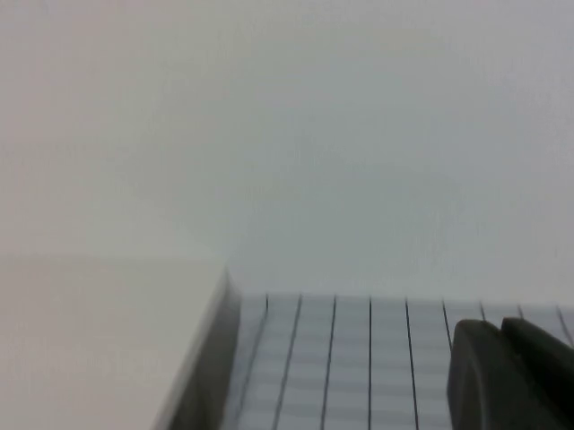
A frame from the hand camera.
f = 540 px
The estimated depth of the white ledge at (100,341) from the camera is 63.8 cm.
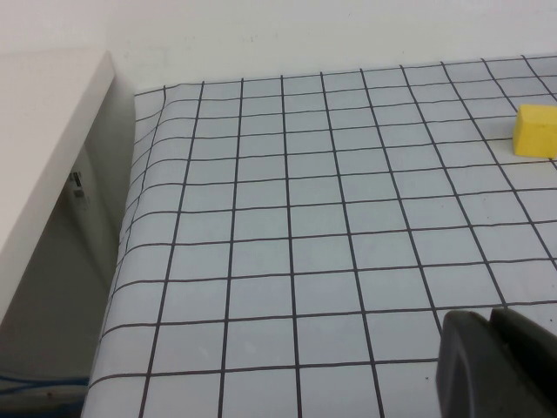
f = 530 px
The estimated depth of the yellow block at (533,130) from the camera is 52.5 cm.
